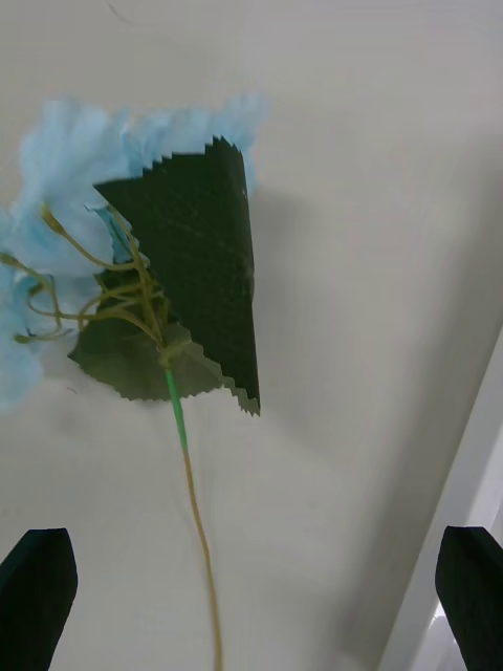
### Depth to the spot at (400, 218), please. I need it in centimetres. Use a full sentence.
The range from the camera to the spot at (400, 218) is 20.6 centimetres.

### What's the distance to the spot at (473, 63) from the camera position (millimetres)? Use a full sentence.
The camera is separated from the spot at (473, 63) by 195 millimetres.

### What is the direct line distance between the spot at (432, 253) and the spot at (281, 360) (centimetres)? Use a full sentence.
The real-world distance between the spot at (432, 253) and the spot at (281, 360) is approximately 9.3 centimetres.

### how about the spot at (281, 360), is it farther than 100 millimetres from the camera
yes

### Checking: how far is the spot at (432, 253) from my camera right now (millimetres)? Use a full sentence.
Measured from the camera, the spot at (432, 253) is 206 millimetres away.

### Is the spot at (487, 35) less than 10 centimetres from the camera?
no

